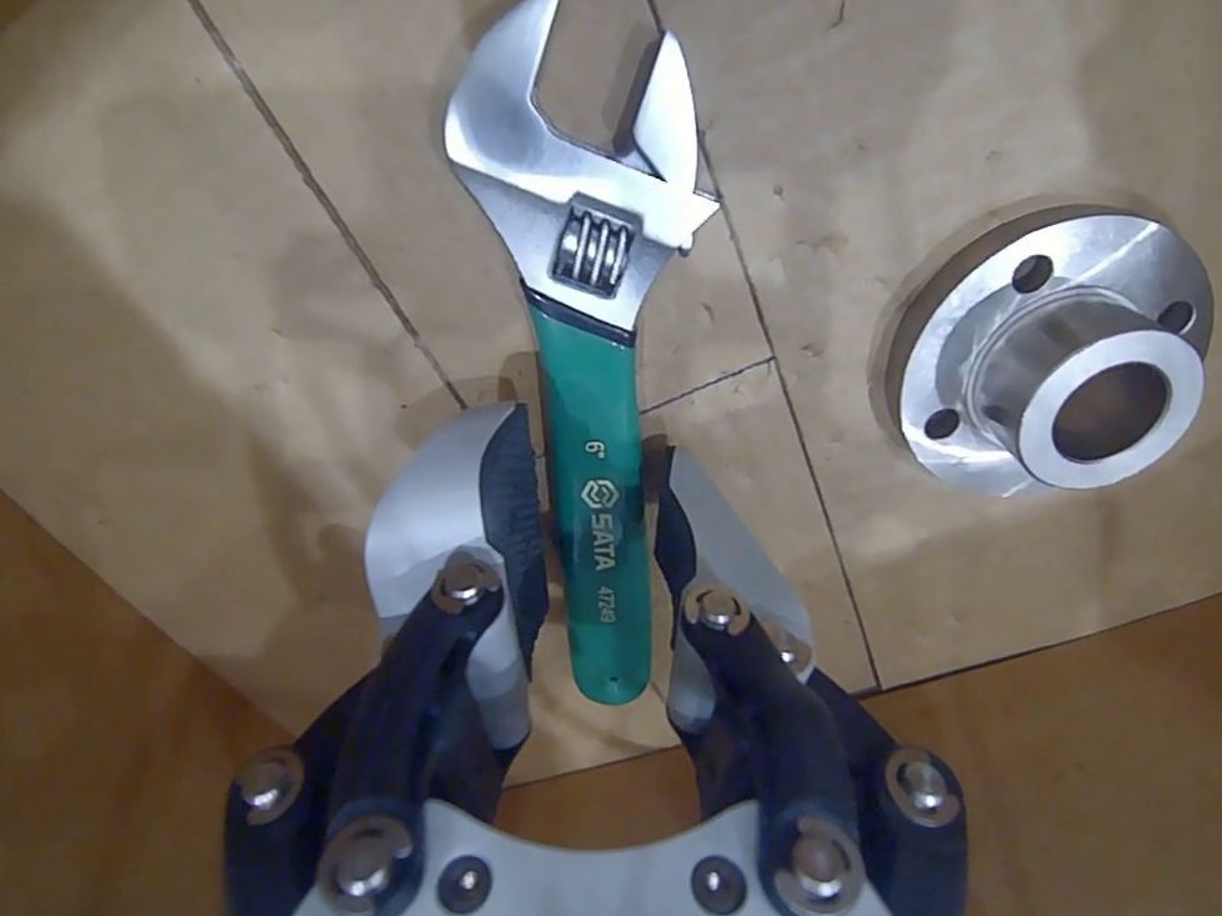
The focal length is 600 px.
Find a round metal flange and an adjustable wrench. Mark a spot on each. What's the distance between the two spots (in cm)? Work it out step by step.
Round metal flange: at (1052, 353), depth ≈ 9.4 cm
Adjustable wrench: at (584, 298), depth ≈ 10.8 cm
Offset across the image ≈ 7.7 cm
Depth offset = 10.8 − 9.4 = 1.4 cm
Total distance = √(offset across the image² + depth offset²) = √(7.7² + 1.4²) = 7.8 cm
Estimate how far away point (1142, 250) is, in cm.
9.6
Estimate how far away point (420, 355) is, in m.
0.121
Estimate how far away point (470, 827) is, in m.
0.062
